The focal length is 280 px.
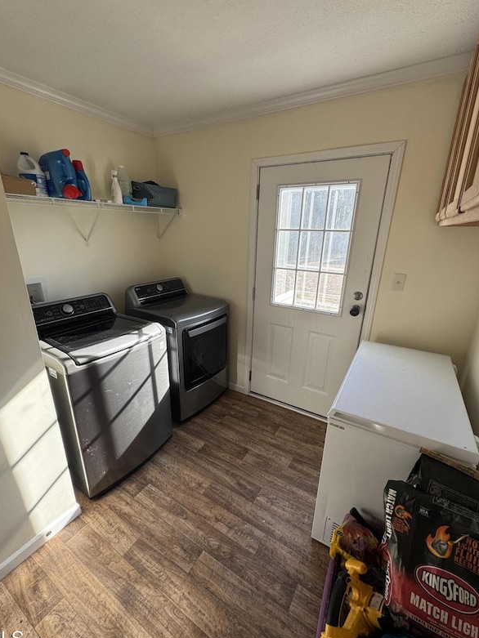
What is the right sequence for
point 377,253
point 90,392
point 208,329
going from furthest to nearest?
point 208,329 > point 377,253 > point 90,392

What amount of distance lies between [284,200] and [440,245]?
40.9 inches

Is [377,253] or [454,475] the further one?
[377,253]

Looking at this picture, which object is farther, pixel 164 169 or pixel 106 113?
pixel 164 169

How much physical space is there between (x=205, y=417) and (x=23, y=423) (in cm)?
137

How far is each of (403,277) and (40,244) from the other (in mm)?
2435

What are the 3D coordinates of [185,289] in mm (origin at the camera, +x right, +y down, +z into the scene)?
(-532, -283, 2658)

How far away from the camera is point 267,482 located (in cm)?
176

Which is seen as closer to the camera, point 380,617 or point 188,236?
point 380,617

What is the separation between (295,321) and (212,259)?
3.03 feet

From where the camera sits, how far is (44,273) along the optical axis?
191 centimetres

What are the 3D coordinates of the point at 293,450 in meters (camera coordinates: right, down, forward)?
(0.40, 0.97, 2.03)

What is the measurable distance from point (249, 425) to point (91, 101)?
105 inches

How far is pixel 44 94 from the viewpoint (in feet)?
5.69

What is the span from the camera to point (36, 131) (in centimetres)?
176

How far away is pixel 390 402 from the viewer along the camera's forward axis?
1.25 meters

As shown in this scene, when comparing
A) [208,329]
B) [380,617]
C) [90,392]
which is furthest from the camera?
[208,329]

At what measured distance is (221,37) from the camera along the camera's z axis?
1290 millimetres

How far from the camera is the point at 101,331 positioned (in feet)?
5.58

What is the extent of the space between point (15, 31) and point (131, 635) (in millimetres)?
2608

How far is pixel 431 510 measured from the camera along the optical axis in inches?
34.2

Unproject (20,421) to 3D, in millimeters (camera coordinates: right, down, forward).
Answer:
(-979, 461, 1198)

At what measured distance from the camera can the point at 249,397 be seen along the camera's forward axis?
2641 millimetres
